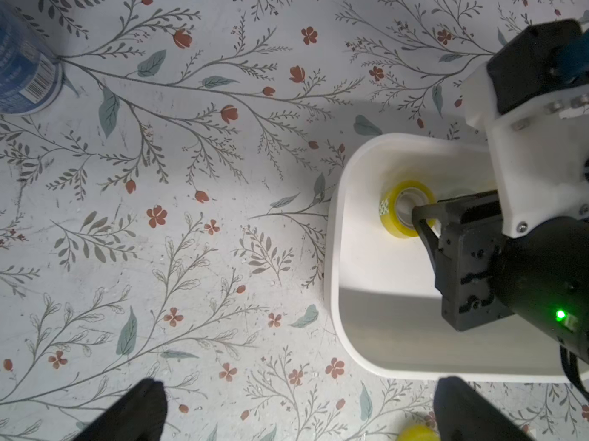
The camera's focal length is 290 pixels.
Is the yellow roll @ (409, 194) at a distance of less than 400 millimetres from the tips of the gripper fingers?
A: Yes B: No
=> A
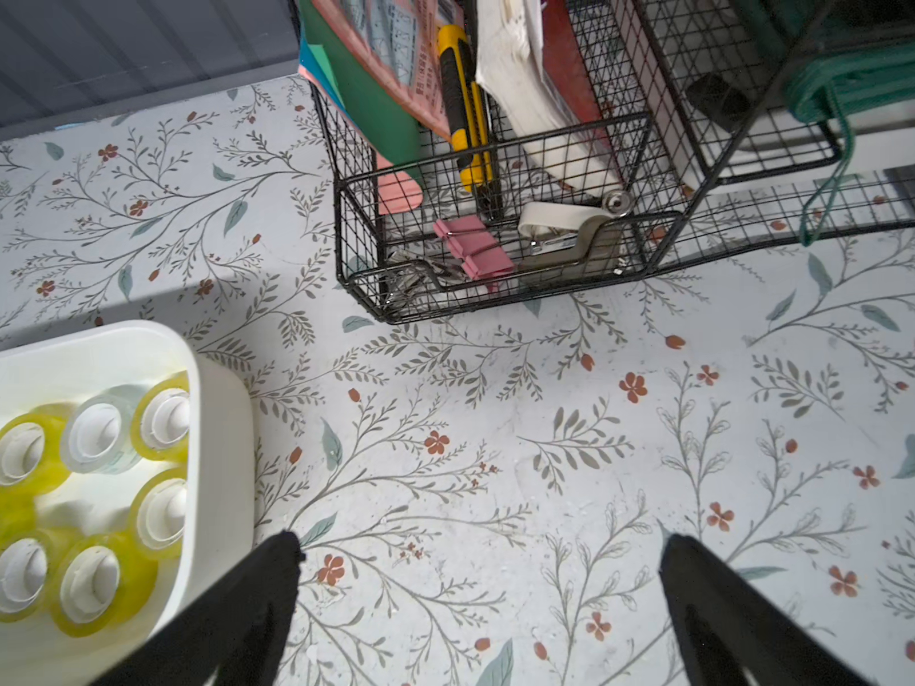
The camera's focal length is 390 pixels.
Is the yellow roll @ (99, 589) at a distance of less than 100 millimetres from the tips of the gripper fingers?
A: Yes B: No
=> B
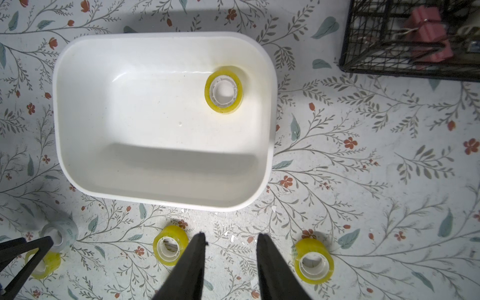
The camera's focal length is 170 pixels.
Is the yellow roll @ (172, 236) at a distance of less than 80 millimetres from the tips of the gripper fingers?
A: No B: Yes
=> A
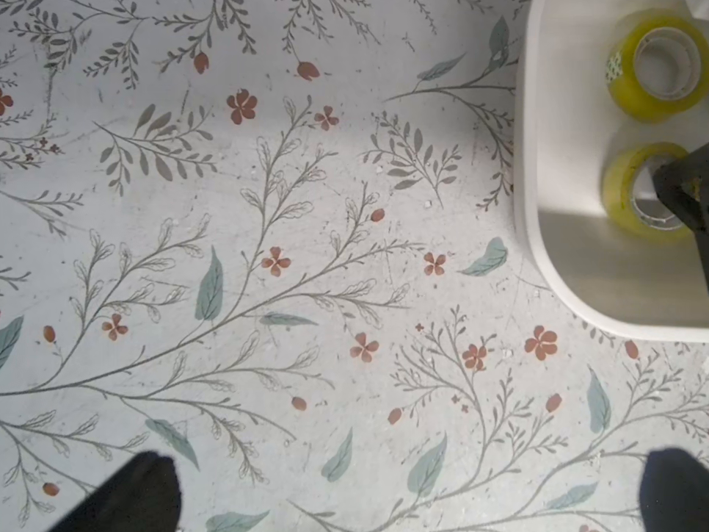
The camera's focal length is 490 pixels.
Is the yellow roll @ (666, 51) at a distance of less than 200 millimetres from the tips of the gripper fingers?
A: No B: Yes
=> A
